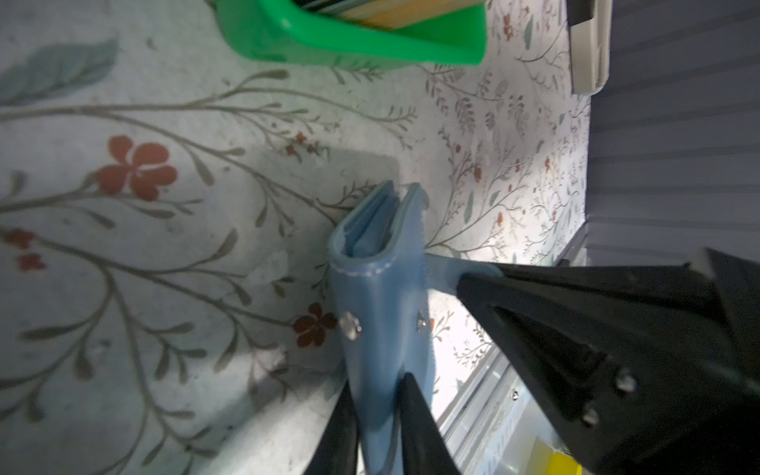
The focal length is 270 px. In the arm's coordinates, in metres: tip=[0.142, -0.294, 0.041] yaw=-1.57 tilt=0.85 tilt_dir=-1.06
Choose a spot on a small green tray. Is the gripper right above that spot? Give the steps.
Small green tray: pixel (302, 35)
Spot straight below the gripper: (327, 359)
Gap right in the picture ~ -0.033 m
Gap up in the picture ~ 0.092 m
Picture right, in the arm's axes = (cos(yaw), sin(yaw)) = (cos(-1.57), sin(-1.57)) = (0.001, -1.000)
Picture up, in the arm's axes = (-sin(yaw), cos(yaw)) = (1.000, 0.001)
Move = gap right * picture right + gap up * picture up = -0.033 * (0.001, -1.000) + 0.092 * (1.000, 0.001) = (0.092, 0.033) m
Goal = tip + move = (0.142, -0.294) + (0.092, 0.033) = (0.234, -0.261) m
Length of the move = sqrt(0.092**2 + 0.033**2) = 0.098 m
Lined up (within 0.02 m)? 0.098 >= 0.02, so no
